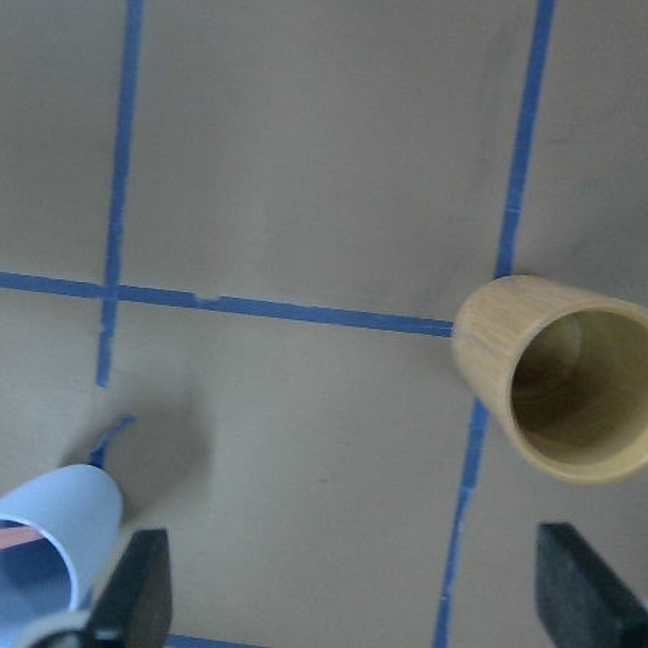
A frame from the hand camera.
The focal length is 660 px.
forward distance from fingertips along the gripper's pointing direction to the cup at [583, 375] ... 21.7 cm.
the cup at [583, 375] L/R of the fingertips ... Right.
